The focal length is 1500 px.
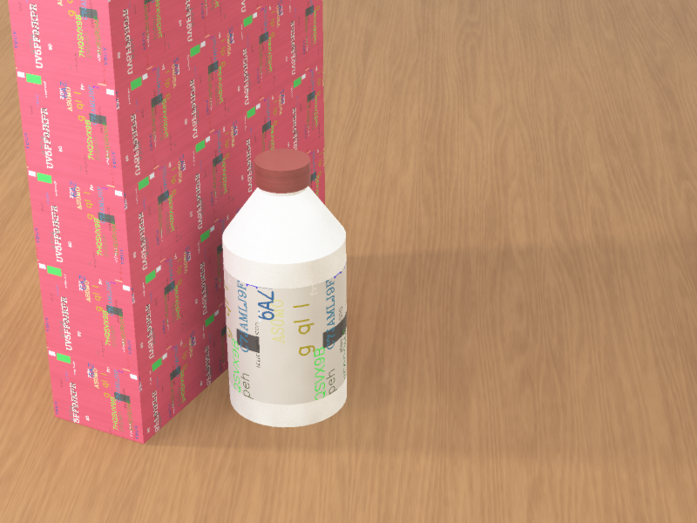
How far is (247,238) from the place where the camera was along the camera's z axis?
2.621ft

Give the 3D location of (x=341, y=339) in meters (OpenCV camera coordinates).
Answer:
(-0.004, 0.044, 0.837)

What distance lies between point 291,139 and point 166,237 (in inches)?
5.40

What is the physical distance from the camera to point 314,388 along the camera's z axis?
83.2 cm

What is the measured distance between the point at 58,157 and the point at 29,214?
332mm

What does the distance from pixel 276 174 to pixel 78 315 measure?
0.132 meters

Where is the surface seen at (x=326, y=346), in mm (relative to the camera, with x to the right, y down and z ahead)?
(-12, 47, 825)

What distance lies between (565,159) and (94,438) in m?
0.492

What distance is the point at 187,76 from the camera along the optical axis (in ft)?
2.574

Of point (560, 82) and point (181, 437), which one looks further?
point (560, 82)

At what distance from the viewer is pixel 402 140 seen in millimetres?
1204

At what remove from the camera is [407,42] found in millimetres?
1416

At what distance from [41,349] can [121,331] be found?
0.139 metres

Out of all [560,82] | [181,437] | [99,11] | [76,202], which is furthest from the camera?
[560,82]

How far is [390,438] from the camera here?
82.9cm

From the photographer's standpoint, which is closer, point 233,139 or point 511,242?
point 233,139

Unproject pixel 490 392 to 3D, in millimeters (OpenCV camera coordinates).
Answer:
(83, 76, 870)

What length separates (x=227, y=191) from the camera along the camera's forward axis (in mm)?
849

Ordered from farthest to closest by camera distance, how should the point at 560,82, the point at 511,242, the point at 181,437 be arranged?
the point at 560,82
the point at 511,242
the point at 181,437

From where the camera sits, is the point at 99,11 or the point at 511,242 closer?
the point at 99,11

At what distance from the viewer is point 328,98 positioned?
1.286m

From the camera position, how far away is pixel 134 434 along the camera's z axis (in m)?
0.824

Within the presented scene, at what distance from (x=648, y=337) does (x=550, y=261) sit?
11.3cm
